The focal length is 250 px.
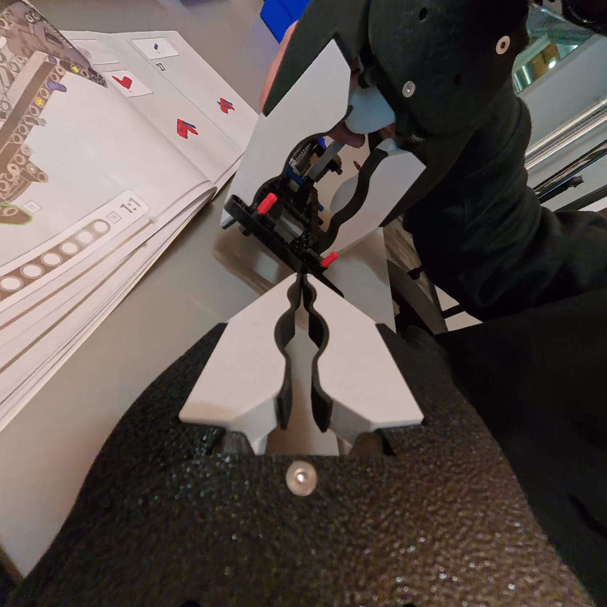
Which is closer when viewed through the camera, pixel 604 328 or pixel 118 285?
pixel 118 285

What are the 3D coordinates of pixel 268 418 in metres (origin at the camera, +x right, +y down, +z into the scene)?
(-0.010, 0.031, 0.069)

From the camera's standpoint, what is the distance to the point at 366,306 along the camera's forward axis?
286 millimetres

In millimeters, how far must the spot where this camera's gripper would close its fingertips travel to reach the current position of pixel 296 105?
85

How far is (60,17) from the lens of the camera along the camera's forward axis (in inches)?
6.77

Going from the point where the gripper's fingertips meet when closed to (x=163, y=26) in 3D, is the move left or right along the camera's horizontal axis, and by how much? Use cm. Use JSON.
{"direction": "left", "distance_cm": 14.0}

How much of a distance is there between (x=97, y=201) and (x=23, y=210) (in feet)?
0.09

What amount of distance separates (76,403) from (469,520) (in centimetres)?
12.7

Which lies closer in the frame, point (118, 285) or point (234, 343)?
point (234, 343)

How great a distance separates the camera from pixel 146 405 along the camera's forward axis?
2.65 inches

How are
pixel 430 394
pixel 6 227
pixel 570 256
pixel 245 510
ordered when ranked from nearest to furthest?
pixel 245 510, pixel 430 394, pixel 6 227, pixel 570 256

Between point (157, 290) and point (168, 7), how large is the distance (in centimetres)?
35.6

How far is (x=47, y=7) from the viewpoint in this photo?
16.9 cm

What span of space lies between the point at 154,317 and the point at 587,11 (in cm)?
19.2

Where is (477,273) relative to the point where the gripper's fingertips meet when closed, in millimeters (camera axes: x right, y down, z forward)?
(215, -23, 161)

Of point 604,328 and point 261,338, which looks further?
point 604,328

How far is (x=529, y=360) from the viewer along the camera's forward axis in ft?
0.83

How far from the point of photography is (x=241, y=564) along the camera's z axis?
0.131ft

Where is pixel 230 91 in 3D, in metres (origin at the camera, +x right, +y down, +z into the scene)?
(-0.083, -0.242, 0.290)

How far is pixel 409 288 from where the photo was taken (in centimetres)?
50.6

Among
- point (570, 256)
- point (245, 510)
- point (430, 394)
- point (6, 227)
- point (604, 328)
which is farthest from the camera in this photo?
point (570, 256)

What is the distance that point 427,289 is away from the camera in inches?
102.17

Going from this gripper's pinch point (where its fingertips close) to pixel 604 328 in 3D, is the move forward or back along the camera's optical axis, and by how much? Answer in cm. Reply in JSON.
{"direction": "forward", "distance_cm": 7.8}

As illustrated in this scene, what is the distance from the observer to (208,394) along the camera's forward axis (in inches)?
2.78

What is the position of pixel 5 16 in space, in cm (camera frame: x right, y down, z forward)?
(-13.2, -12.7, 11.3)

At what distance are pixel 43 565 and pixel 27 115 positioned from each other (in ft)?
0.54

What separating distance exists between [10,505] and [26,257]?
87 millimetres
